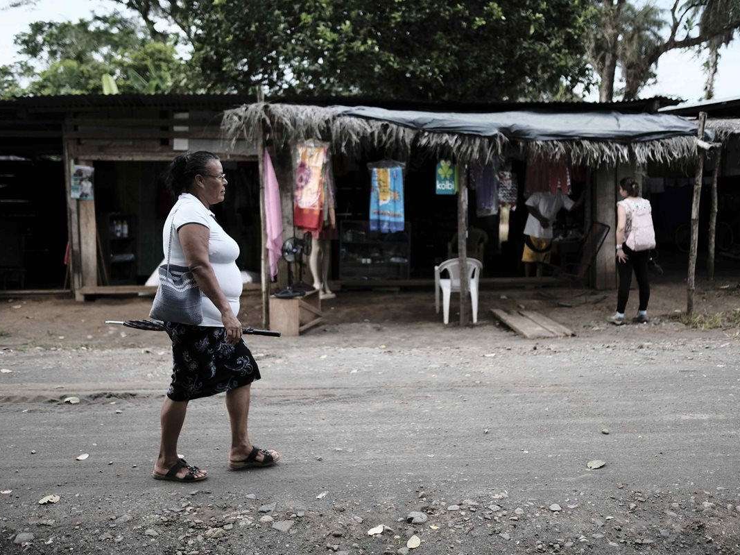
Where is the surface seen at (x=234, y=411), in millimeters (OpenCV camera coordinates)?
(-681, 673, 3665)

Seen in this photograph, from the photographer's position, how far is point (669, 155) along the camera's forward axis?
971 cm

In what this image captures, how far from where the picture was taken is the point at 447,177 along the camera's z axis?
32.0 ft

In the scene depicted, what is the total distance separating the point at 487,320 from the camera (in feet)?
32.2

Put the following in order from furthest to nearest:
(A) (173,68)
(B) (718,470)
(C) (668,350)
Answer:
(A) (173,68)
(C) (668,350)
(B) (718,470)

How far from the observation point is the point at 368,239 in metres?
12.5

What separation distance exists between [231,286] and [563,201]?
891 centimetres

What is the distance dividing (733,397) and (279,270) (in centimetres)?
744

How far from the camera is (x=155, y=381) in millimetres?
6138

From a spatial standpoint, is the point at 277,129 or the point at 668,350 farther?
the point at 277,129

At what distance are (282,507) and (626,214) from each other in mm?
6507

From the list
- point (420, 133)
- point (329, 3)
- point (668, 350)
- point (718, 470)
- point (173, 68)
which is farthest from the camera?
point (173, 68)

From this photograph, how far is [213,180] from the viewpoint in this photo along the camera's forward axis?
3.51m

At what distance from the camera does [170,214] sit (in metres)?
3.54

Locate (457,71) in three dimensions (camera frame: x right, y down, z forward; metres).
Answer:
(1.79, -4.21, 14.85)

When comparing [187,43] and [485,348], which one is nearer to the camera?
[485,348]

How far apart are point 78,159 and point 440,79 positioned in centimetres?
701

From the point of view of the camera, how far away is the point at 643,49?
63.2ft

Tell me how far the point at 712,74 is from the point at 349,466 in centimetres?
2039

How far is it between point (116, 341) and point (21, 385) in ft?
8.83

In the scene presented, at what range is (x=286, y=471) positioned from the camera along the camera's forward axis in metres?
3.84

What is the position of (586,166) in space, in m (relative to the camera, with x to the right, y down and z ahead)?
(3.55, -1.81, 11.87)

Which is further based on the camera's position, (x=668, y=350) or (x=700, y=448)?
(x=668, y=350)
